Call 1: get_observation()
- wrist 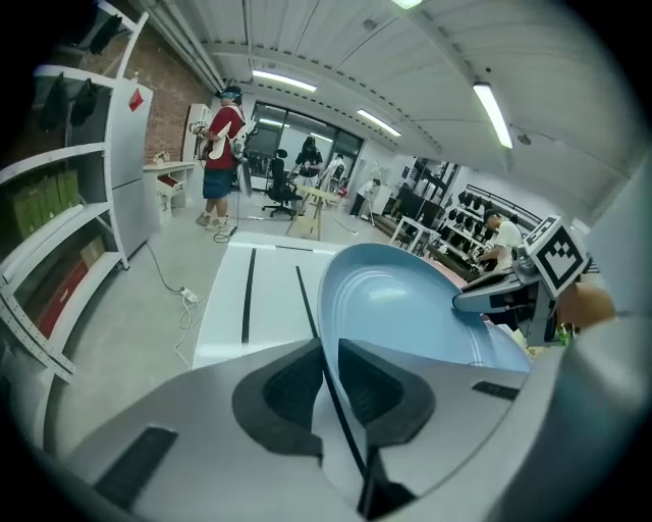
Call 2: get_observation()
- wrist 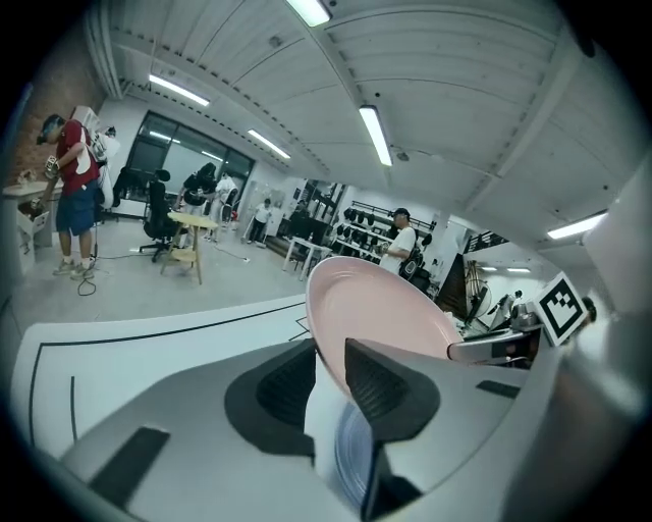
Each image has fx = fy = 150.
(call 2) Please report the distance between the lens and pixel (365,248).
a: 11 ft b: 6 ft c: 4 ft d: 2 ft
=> a
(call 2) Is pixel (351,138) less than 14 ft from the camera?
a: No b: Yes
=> b
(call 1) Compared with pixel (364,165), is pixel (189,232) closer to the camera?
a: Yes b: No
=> a
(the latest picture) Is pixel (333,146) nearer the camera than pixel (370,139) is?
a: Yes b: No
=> b
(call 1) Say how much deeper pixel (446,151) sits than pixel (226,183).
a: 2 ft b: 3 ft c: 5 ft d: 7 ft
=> c
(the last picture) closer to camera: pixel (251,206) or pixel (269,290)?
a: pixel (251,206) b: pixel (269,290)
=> b
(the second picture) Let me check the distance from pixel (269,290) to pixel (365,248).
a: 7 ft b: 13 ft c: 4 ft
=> a
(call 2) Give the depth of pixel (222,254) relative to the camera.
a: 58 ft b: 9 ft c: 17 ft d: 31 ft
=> b
